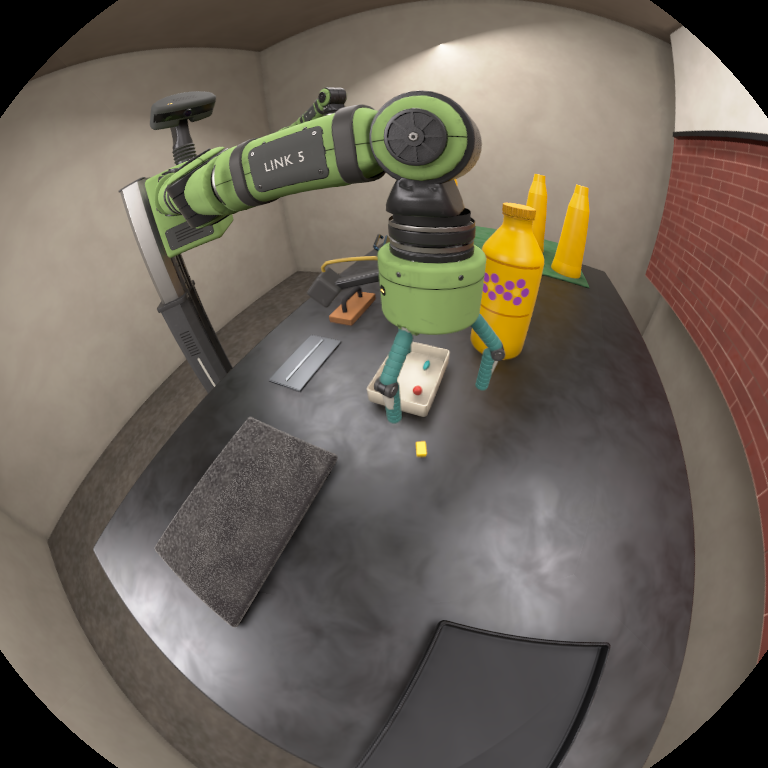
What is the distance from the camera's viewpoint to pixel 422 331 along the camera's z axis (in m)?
0.202

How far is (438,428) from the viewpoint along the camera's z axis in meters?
0.411

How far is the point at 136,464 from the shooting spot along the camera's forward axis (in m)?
1.226

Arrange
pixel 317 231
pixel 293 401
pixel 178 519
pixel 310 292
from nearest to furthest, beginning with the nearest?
1. pixel 310 292
2. pixel 178 519
3. pixel 293 401
4. pixel 317 231

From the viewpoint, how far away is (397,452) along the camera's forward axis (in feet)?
1.271

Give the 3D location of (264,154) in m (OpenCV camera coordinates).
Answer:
(-0.091, -0.175, 0.151)

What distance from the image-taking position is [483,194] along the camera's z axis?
167.3 centimetres

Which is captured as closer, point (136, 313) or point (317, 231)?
point (136, 313)

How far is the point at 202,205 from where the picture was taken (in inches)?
7.83

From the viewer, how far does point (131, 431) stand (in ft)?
4.629

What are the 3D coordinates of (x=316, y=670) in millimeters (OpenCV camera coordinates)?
(-73, 311, 185)

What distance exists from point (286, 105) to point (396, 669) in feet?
10.620

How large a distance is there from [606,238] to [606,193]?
1.157 ft

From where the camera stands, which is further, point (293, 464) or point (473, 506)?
point (293, 464)

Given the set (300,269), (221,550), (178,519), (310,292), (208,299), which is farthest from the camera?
(300,269)

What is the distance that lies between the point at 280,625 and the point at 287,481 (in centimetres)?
19.3

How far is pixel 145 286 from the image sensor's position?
1402mm

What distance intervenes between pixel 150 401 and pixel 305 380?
197.0 centimetres

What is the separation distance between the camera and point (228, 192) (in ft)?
0.592

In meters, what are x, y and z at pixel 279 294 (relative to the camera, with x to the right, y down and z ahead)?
(-1.019, -0.873, 2.524)

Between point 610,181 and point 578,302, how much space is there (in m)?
1.613

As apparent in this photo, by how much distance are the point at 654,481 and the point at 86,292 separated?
252.1 centimetres

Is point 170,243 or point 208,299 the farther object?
point 208,299
